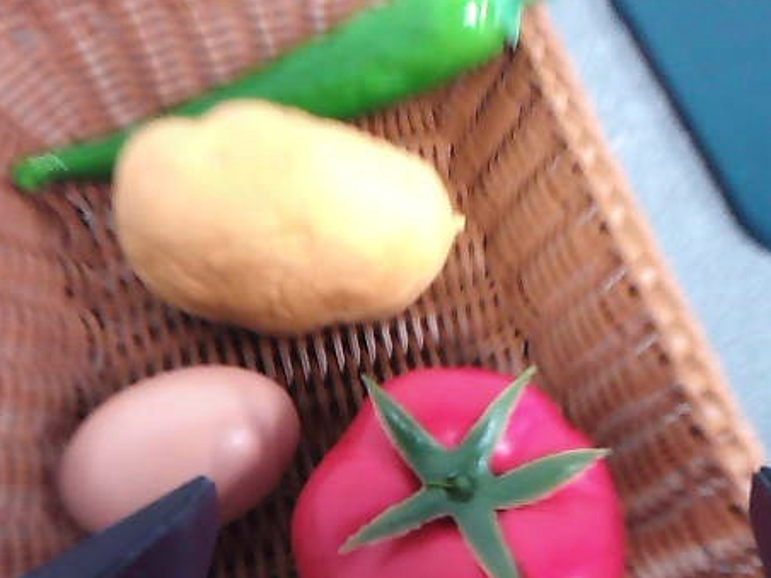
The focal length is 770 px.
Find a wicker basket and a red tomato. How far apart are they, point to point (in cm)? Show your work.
Wicker basket: at (613, 290), depth ≈ 22.0 cm
Red tomato: at (459, 565), depth ≈ 16.0 cm
Offset in the image plane ≈ 7.1 cm
Depth offset = 22.0 - 16.0 = 6.0 cm
Straight-line distance = sqrt(offset in the image plane^2 + depth offset^2) = sqrt(7.1^2 + 6.0^2) = 9.3 cm
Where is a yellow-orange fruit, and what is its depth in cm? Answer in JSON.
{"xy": [280, 213], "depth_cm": 20.4}
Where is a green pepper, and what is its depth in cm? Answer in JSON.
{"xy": [338, 67], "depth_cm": 24.6}
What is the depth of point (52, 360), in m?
0.223
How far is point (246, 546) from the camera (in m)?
0.223
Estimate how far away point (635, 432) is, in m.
0.217
